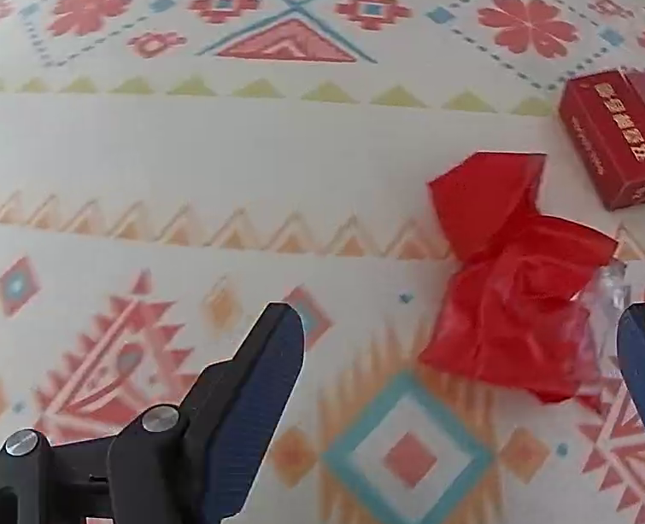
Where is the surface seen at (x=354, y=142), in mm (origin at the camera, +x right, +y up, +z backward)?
(12, 48, -206)

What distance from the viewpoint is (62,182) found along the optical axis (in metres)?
0.203

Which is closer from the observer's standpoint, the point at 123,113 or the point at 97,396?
the point at 97,396

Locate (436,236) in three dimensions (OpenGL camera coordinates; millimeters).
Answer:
(41, 9, -186)

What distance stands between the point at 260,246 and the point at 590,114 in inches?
5.36

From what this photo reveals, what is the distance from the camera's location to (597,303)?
151 mm

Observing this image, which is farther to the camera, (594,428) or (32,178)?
(32,178)

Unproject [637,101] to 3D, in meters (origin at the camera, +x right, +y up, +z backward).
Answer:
(0.129, 0.065, -0.181)

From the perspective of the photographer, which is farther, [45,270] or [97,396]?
[45,270]

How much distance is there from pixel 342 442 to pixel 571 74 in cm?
19.7

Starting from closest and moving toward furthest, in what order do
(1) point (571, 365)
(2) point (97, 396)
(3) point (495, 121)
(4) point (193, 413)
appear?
(4) point (193, 413)
(1) point (571, 365)
(2) point (97, 396)
(3) point (495, 121)

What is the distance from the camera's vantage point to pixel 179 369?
6.66 inches

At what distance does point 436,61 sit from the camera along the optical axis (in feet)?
0.742

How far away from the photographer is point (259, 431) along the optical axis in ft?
0.313

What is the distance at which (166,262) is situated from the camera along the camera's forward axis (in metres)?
0.186

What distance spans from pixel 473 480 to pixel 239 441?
0.092 metres

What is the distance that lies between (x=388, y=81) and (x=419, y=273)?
9.3 cm

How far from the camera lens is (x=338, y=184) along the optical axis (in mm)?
198

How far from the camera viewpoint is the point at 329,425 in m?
0.159

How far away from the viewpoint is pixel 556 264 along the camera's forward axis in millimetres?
153

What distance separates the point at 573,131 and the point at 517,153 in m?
0.035

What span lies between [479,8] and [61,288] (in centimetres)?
23.9

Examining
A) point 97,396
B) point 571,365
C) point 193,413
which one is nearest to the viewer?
point 193,413
